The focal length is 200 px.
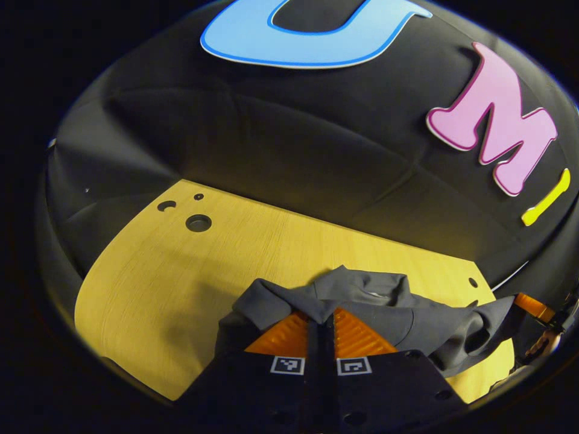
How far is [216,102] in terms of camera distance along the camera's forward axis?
9.62 inches

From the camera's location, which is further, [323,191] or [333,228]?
[333,228]

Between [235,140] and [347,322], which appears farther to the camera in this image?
[235,140]

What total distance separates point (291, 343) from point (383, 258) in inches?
15.70

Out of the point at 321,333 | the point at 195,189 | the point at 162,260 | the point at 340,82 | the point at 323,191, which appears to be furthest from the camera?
the point at 195,189

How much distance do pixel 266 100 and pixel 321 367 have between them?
0.331 m

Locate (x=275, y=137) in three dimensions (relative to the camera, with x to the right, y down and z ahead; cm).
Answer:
(-2.6, -14.6, 29.1)

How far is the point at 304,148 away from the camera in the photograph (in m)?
0.300

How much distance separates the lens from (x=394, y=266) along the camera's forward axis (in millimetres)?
397

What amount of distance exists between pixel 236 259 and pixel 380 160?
318 mm

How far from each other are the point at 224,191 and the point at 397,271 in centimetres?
47.8

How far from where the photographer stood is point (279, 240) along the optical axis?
0.392 meters

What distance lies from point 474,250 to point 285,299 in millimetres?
703

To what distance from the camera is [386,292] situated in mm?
322

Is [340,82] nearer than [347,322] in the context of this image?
No

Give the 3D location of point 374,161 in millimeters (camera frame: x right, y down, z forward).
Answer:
(141, -110, 292)

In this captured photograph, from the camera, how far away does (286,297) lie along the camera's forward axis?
0.128 metres

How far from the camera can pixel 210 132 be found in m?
0.294

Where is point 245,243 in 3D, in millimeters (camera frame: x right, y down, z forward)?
(-87, 57, 365)

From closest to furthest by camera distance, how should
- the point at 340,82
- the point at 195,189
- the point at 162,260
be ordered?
1. the point at 340,82
2. the point at 162,260
3. the point at 195,189

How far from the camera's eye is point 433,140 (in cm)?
22.7

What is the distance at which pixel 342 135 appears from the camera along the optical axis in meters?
0.270

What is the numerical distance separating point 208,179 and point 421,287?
0.565 metres
